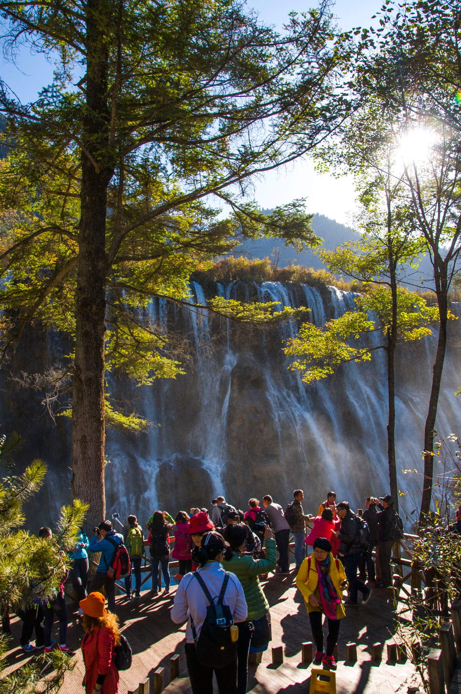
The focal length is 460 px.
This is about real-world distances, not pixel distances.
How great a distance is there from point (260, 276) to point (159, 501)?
51.0 feet

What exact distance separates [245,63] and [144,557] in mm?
8531

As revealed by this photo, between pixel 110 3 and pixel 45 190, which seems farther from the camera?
pixel 45 190

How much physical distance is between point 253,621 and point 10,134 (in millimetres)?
7317

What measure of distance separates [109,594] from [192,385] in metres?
17.3

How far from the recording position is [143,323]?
35.0ft

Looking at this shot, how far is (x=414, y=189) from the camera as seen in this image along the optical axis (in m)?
10.8

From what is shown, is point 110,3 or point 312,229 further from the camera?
point 312,229

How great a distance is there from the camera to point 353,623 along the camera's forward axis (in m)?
6.23

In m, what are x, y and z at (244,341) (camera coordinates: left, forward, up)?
(-0.79, 25.05, 0.32)

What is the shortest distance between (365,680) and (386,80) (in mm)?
9206

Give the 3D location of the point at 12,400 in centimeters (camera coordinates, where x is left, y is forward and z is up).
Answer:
(956, 2017, -234)

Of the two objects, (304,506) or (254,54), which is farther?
(304,506)

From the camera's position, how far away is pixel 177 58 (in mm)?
7133

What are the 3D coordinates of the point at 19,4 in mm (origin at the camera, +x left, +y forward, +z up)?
(2937, 6387, 4756)

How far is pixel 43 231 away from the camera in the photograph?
7.86 meters

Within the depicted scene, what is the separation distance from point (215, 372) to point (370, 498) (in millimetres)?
16235

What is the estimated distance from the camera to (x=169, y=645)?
18.3 feet

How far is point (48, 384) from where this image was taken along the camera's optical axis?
362 inches

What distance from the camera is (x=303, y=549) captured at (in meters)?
8.34

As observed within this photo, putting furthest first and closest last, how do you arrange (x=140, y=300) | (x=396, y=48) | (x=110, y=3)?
(x=140, y=300), (x=396, y=48), (x=110, y=3)

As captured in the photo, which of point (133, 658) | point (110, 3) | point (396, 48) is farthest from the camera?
point (396, 48)

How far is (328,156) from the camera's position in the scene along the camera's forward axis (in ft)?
36.5
